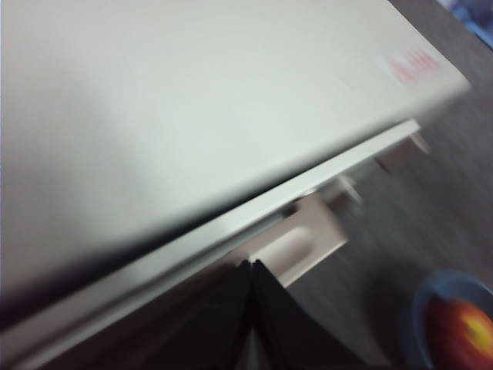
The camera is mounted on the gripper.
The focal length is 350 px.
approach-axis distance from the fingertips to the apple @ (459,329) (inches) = 5
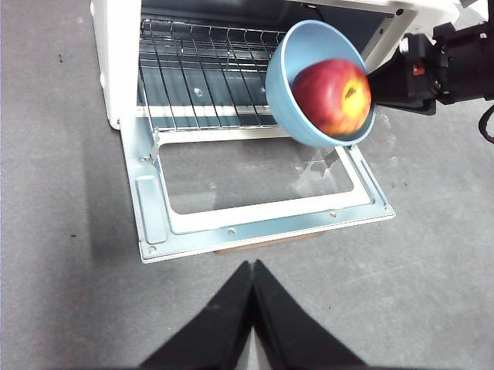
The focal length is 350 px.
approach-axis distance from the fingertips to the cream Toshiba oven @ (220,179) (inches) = 12
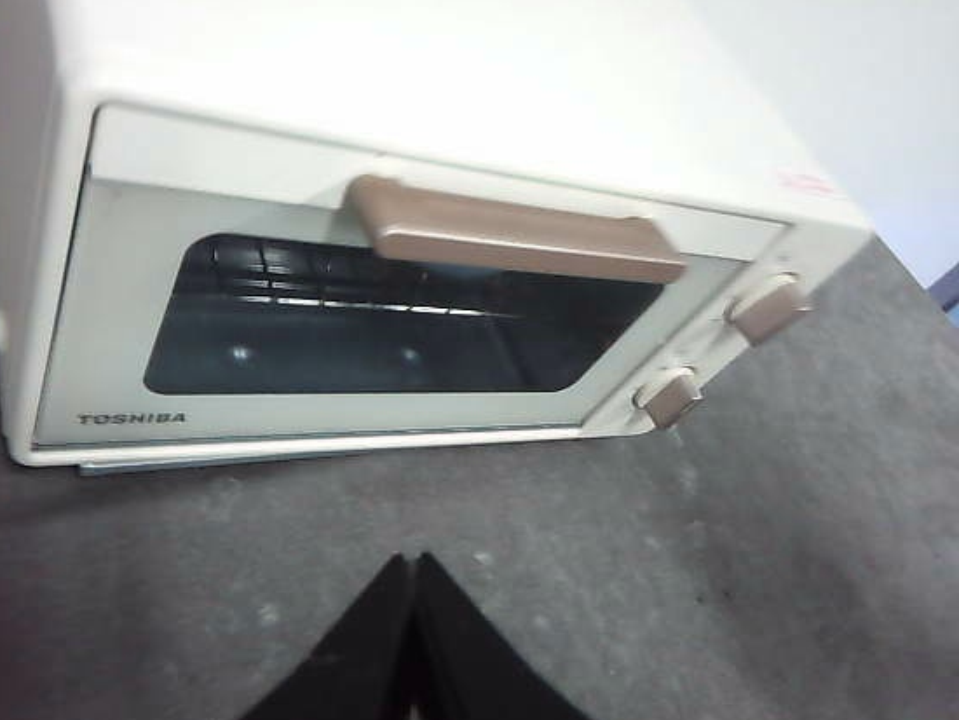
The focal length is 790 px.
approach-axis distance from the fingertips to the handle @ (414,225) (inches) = 5
